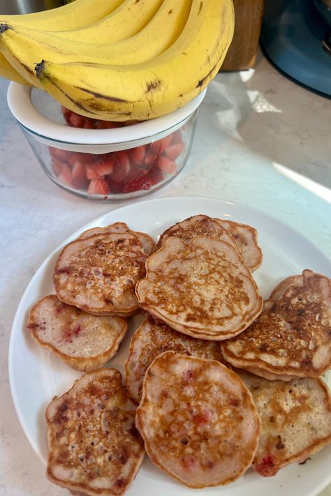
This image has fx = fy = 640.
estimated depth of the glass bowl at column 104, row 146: 513 millimetres.
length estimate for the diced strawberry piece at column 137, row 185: 27 millimetres.
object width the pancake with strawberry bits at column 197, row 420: 98 millimetres.
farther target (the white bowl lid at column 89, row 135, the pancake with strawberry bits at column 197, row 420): The white bowl lid.
